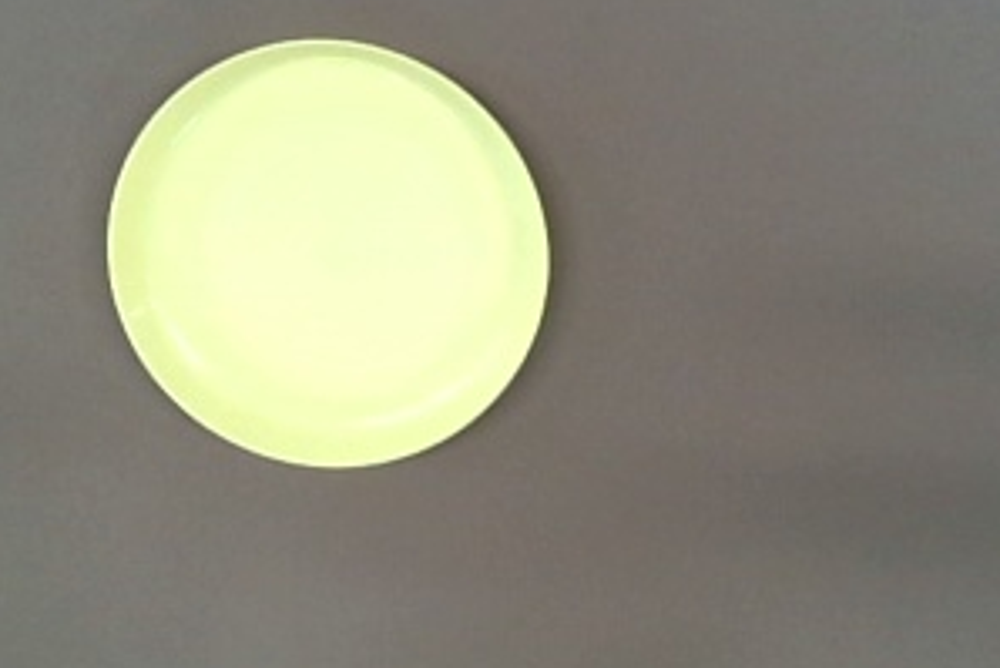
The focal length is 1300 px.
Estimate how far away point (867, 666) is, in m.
0.61
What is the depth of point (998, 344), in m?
0.57
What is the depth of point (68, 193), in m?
0.56
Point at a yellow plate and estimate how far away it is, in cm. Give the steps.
Location: (327, 233)
Opposite edges: (109, 253), (545, 253)
Apparent span = 545 - 109 = 436 px
Actual span ≈ 18.6 cm
Distance = focal length · actual span / apparent span = 1300 · 18.6 / 436 = 55.5 cm
